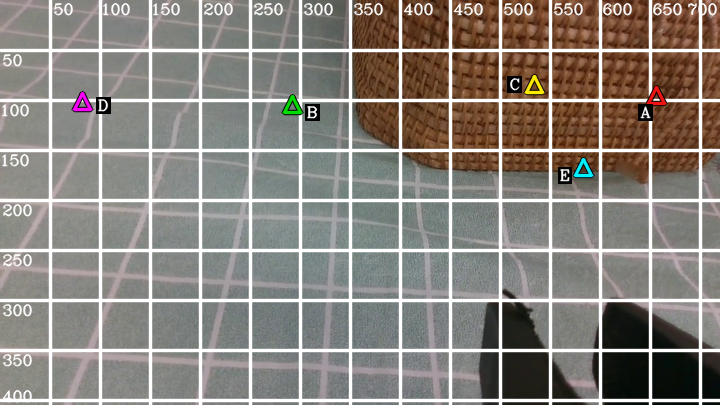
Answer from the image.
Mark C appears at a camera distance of twenty-seven centimetres.
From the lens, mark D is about thirty centimetres away.
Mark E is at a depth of thirty-one centimetres.
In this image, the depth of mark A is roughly twenty-eight centimetres.
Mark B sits thirty-three centimetres from the camera.
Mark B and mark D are twelve centimetres apart.
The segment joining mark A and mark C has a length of seven centimetres.
